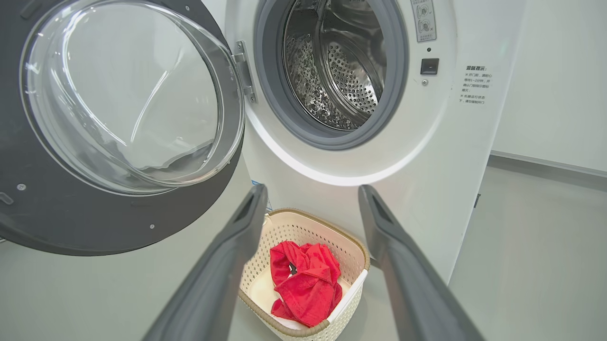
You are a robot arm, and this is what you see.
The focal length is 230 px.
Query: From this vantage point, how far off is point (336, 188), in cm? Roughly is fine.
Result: 53 cm.
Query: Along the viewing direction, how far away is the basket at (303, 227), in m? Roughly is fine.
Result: 0.58 m.
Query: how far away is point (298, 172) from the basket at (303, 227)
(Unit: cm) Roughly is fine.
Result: 14 cm.
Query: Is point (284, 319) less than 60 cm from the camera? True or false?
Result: True.
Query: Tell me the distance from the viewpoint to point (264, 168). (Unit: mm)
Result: 662 mm.
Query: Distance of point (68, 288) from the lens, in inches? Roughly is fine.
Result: 28 in.
